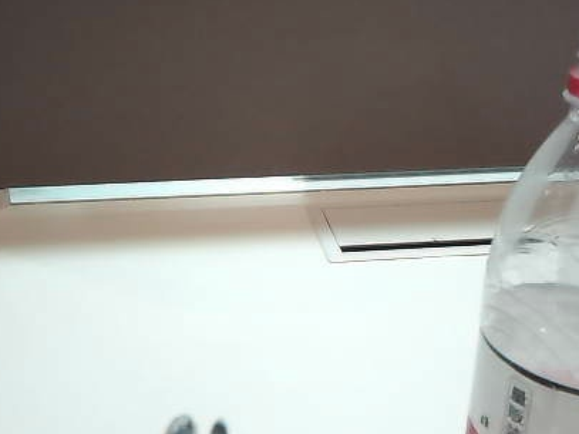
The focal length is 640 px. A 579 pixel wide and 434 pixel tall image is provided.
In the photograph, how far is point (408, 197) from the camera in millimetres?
662

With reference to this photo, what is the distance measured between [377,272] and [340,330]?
91 millimetres

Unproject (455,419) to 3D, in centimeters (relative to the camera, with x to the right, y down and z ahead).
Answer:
(9.2, 11.2, 37.1)

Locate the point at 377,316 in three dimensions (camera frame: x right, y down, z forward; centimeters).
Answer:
(6.2, 7.0, 46.3)

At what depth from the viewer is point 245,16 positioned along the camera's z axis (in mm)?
563

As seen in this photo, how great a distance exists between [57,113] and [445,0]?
368 millimetres

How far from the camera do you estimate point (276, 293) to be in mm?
489

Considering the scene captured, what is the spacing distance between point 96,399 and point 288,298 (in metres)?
0.16

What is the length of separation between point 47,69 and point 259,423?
0.38 meters

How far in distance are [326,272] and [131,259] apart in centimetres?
16.2

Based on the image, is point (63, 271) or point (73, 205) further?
point (73, 205)

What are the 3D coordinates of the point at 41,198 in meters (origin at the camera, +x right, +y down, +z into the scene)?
(-0.249, -0.019, 0.641)

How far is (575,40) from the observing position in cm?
61.3

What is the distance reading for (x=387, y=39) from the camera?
59.0cm

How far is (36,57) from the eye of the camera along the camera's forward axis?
21.98 inches

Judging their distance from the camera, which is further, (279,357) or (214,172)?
(214,172)

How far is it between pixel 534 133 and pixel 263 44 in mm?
289

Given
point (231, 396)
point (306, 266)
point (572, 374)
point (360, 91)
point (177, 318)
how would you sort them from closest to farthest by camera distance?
point (572, 374), point (231, 396), point (177, 318), point (306, 266), point (360, 91)

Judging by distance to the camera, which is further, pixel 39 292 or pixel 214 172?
pixel 214 172

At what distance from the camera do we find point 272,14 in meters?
0.56

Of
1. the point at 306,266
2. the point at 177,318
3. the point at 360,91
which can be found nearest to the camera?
the point at 177,318

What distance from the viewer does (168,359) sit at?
41.4 cm

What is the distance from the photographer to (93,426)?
360 mm
